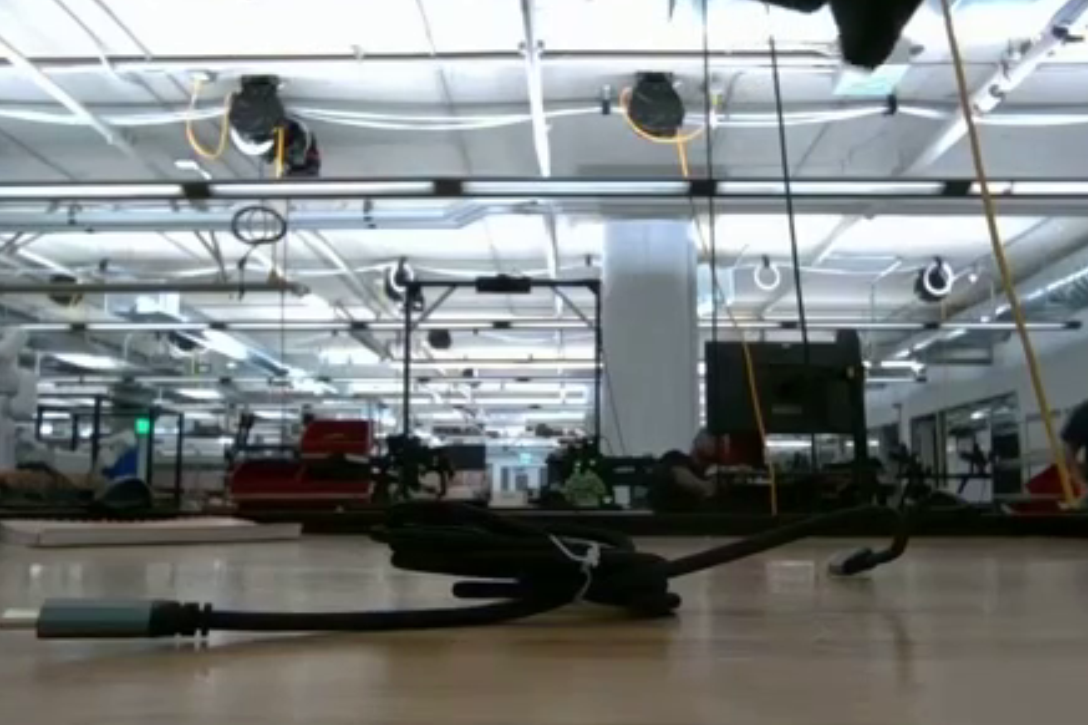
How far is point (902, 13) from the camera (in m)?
0.254
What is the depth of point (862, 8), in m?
0.252
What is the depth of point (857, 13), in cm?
25.4
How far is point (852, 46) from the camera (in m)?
0.259
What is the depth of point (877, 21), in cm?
25.4
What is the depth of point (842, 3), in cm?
26.2
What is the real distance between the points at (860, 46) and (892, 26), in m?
0.011
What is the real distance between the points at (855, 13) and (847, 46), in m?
0.009
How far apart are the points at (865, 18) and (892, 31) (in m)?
0.010
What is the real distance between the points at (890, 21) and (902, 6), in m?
0.006
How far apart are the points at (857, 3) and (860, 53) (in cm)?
1.5
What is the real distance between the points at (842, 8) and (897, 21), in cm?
1.8
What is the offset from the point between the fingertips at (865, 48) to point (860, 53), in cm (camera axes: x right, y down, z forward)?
-0.1, 0.1, 0.1
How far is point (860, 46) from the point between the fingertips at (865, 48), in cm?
0.4
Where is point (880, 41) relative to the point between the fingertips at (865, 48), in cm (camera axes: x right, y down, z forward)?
0.3, -0.1, -0.4
